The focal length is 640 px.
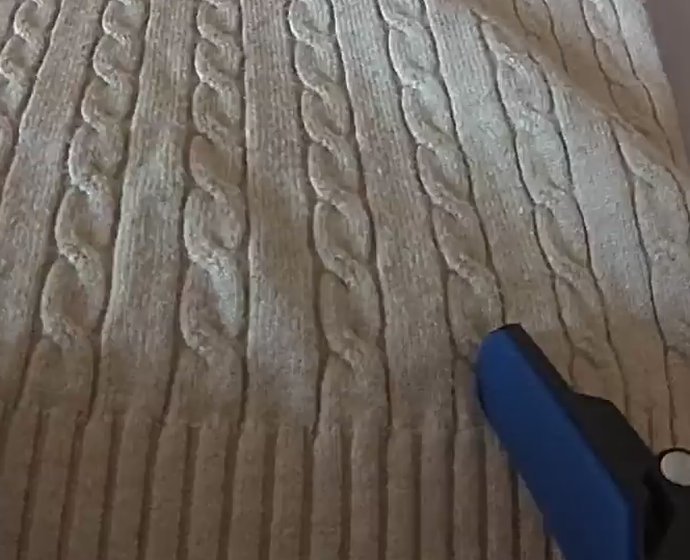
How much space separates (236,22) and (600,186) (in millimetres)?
107

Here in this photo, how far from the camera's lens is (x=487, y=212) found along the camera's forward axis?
0.458ft

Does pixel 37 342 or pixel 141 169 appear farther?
pixel 141 169

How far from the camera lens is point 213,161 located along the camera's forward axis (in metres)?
0.137

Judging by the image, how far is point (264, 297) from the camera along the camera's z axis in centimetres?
12.1

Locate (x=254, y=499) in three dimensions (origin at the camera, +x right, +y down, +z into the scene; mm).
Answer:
(-14, 37, 102)

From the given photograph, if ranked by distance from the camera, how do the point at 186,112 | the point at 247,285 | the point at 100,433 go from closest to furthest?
the point at 100,433 < the point at 247,285 < the point at 186,112

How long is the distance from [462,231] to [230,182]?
51 millimetres

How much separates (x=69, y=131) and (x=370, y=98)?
7.4cm

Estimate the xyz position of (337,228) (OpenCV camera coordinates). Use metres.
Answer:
(-0.002, -0.011, 0.133)

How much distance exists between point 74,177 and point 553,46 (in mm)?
145

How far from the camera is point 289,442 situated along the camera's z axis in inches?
4.25

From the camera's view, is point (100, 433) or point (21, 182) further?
point (21, 182)

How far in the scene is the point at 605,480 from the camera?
7.8 centimetres

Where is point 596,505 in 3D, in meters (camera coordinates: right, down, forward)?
(0.035, 0.031, 0.079)

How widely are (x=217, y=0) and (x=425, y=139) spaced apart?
76 mm

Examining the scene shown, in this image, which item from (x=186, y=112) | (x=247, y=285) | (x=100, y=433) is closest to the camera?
(x=100, y=433)

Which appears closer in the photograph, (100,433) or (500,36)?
(100,433)

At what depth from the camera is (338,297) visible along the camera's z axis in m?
0.124

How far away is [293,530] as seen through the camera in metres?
0.100

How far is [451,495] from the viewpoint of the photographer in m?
0.107

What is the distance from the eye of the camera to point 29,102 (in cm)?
13.8

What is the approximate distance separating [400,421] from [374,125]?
0.073 meters
